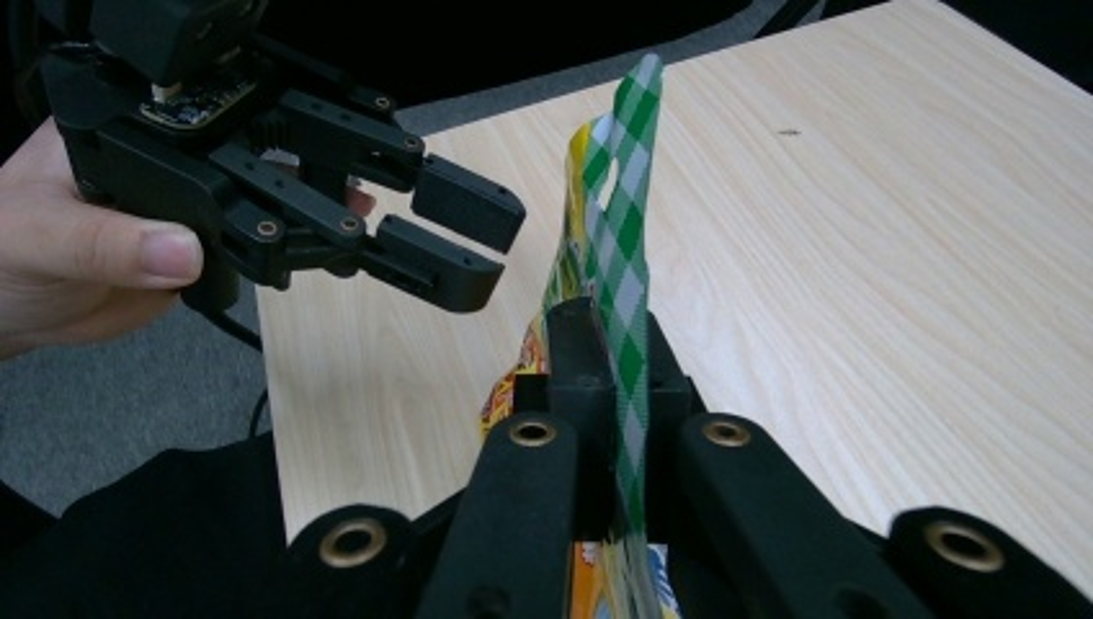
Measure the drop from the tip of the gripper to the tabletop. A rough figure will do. 177 millimeters.
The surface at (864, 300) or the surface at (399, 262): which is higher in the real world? The surface at (399, 262).
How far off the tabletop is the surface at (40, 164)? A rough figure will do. 159 millimeters.
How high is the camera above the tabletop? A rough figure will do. 274 millimeters.
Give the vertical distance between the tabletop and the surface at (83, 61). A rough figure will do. 187 millimeters.
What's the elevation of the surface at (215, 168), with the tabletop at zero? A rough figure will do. 168 millimeters.
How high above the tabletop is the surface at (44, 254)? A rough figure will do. 154 millimeters.
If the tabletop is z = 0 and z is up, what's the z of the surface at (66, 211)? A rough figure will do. 161 millimeters.
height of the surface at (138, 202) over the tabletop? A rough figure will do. 162 millimeters.
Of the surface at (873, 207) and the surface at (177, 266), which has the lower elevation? The surface at (873, 207).
